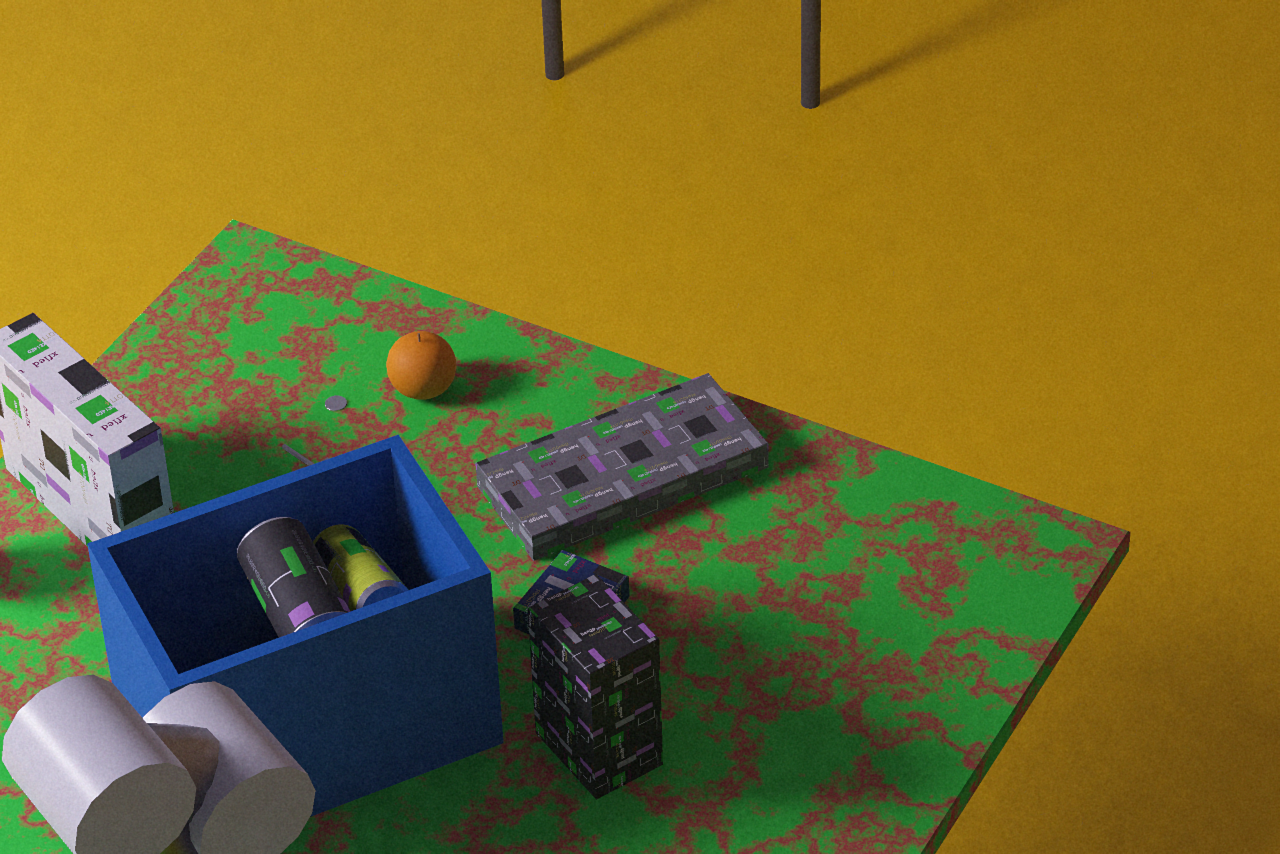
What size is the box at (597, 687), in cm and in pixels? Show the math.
Physical size ≈ 19.9 cm
Endpoints: (590, 576), (604, 795)
Size in the image = sqrt((604 - 590)^2 + (795 - 576)^2) = 219 px
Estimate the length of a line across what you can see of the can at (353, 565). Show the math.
Physical size ≈ 4.4 cm
Endpoints: (333, 577), (377, 553)
Size in the image = sqrt((377 - 333)^2 + (577 - 553)^2) = 50 px
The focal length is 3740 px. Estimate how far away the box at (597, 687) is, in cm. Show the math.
Distance from the camera = focal length * physical size / size in the image = 3740 * 19.9 / 219 = 339.8 cm
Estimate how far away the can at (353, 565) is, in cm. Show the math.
Distance from the camera = focal length * physical size / size in the image = 3740 * 4.4 / 50 = 329.1 cm
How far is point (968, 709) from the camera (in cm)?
342.1
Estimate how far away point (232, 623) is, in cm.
342.2
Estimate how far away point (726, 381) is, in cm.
497.2
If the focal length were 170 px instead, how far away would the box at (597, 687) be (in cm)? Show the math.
Distance from the camera = focal length * physical size / size in the image = 170 * 19.9 / 219 = 15.4 cm
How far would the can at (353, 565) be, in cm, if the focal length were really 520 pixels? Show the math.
Distance from the camera = focal length * physical size / size in the image = 520 * 4.4 / 50 = 45.8 cm
